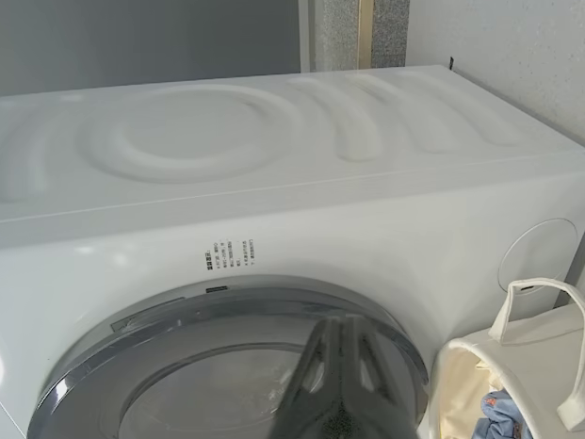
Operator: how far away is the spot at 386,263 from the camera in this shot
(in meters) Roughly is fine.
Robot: I'd estimate 0.48 m.
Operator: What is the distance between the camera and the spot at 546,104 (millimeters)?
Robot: I'd say 558 mm.
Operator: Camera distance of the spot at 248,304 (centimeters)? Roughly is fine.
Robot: Its depth is about 46 cm.
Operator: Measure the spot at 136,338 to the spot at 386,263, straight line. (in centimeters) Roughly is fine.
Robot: That's roughly 26 cm.
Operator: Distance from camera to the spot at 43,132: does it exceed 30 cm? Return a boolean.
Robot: true
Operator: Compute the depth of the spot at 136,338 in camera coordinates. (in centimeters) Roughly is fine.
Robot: Approximately 45 cm.
